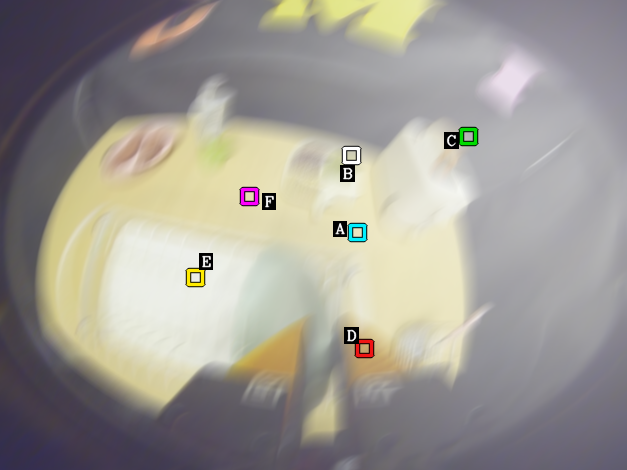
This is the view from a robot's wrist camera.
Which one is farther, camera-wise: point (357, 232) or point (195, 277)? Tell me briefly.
I'd go with point (357, 232).
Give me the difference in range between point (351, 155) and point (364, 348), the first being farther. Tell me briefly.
It's 469 mm farther away.
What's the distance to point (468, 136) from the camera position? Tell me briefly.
471 mm.
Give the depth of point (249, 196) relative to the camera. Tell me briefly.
That's 410 mm.
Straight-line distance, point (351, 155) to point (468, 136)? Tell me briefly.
420 mm
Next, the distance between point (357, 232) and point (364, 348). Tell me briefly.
Roughly 367 mm.
